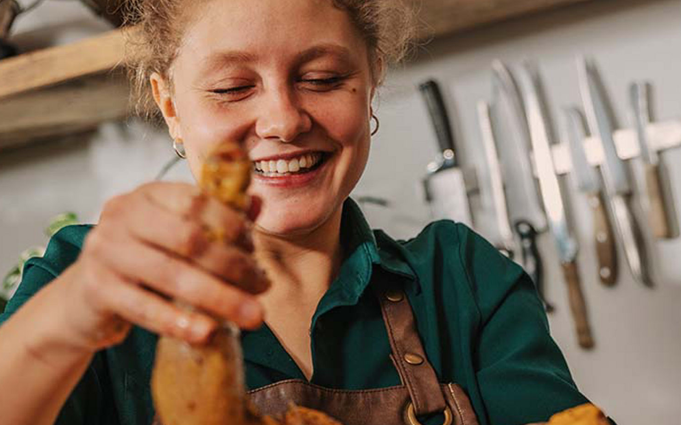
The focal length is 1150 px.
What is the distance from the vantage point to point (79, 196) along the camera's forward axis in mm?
2166

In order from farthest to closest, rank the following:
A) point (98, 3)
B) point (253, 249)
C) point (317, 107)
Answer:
point (98, 3)
point (317, 107)
point (253, 249)

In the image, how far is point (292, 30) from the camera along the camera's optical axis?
0.95m

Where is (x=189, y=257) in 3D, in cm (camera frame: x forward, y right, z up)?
(54, -7, -2)

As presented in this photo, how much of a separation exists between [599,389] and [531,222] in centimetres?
29

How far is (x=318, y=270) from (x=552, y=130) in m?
0.93

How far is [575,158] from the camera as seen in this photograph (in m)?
1.88

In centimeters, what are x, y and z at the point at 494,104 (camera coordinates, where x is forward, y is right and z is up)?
(195, 26, 18)

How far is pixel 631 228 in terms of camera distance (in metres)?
1.85

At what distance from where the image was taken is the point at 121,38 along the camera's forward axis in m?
1.69

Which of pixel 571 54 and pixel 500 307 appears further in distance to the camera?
pixel 571 54

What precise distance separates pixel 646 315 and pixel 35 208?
114 cm

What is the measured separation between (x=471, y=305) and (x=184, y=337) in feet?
1.95

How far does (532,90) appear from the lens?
190 cm

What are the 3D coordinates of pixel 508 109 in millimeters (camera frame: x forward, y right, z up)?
(1924, 276, 170)

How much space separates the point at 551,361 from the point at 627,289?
0.87m

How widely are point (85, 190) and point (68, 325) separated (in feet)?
5.20

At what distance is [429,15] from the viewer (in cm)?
181

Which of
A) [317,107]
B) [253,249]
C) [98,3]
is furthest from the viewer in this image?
[98,3]

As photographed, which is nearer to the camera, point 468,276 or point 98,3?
point 468,276

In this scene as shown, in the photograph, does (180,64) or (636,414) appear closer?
(180,64)

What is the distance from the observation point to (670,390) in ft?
6.08

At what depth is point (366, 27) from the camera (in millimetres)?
1092
